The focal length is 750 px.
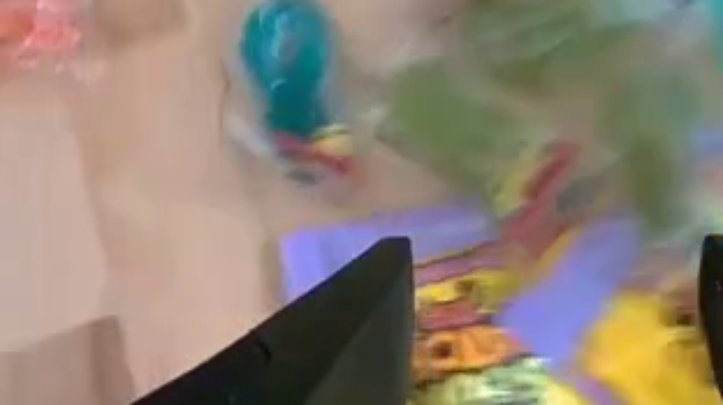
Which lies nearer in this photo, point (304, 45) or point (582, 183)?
point (582, 183)

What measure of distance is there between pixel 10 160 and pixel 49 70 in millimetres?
27

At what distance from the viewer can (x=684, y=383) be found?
0.567 ft

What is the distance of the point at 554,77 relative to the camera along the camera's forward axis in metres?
0.193

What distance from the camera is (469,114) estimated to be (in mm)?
199

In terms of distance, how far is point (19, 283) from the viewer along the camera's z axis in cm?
22.1

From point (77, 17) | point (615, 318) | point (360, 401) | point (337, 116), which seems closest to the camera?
point (360, 401)

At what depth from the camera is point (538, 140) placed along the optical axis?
0.193 metres

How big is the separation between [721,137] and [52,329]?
18.4cm

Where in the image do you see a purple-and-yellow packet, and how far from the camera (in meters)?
(494, 334), 0.183 meters

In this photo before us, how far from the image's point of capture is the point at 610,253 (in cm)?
18.2

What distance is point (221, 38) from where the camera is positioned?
21.8 cm

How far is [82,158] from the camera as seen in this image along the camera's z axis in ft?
0.730

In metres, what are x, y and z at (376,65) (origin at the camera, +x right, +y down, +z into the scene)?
(0.005, -0.038, 0.207)

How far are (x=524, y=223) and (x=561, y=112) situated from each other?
0.031 m

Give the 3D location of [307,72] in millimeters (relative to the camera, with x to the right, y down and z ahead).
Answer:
(-14, -36, 208)

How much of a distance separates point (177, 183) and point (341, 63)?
5.5 centimetres

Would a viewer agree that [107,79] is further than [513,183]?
Yes
